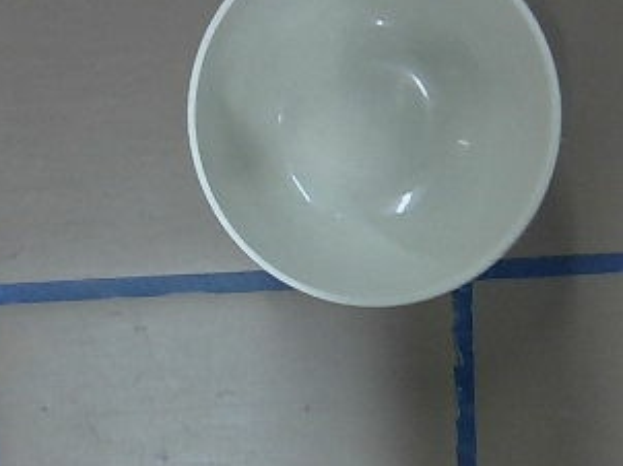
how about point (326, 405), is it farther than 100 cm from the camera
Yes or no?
no
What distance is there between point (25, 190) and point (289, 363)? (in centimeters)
roughly 15.1 cm
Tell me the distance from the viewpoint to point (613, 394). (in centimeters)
roughly 46.9 cm
